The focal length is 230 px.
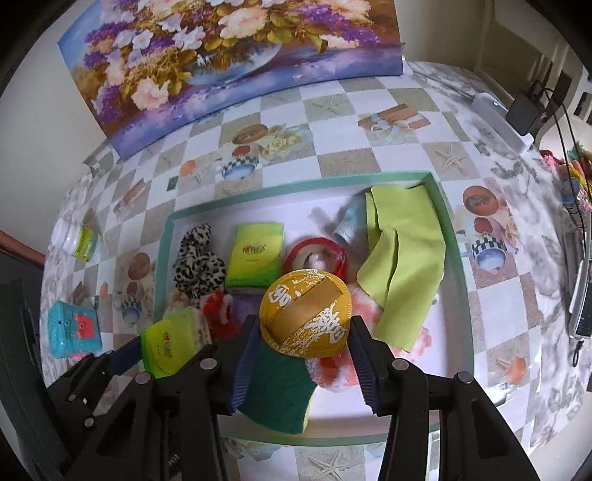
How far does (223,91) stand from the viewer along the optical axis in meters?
0.317

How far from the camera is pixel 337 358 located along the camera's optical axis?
11.5 centimetres

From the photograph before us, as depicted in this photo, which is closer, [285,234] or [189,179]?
[285,234]

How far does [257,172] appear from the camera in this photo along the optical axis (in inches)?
10.47

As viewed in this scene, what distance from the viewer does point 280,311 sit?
112 millimetres

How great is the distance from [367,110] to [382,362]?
306 mm

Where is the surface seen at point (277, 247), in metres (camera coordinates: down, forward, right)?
(0.005, 0.194, -0.015)

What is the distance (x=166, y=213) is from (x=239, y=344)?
0.265 meters

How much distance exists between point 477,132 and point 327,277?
320mm

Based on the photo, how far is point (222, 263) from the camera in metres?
0.201

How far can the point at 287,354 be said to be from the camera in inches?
4.19

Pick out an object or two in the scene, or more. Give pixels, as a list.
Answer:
- cream wall (32, 109)

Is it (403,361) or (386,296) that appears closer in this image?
(403,361)

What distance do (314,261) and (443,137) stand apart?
0.236 meters

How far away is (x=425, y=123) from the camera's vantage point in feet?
0.800

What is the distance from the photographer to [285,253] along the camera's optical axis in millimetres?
216

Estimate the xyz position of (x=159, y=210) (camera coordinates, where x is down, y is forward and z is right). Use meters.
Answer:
(-0.047, 0.288, -0.197)

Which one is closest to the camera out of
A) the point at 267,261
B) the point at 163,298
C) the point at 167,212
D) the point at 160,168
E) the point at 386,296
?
the point at 386,296
